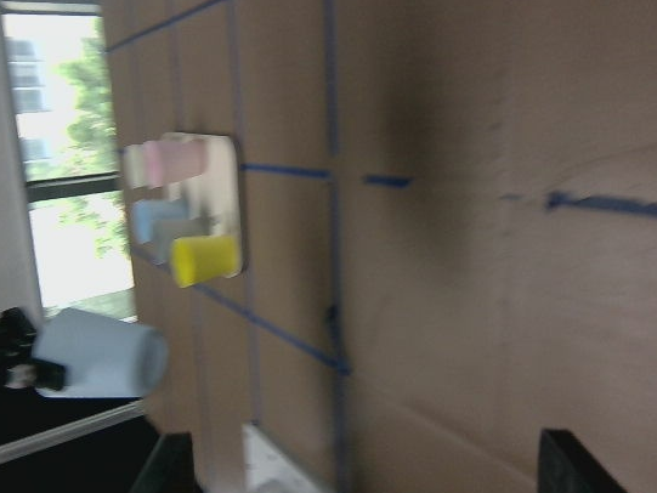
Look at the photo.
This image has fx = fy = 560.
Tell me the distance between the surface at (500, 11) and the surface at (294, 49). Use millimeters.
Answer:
Somewhere around 232mm.
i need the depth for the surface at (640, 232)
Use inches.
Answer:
13.8in or so.
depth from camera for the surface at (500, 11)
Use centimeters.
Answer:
It's 39.3cm away.
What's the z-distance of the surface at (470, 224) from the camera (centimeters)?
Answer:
44.1cm.
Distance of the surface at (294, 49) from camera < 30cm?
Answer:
no
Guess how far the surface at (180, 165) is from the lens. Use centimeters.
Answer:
Close to 77.4cm.
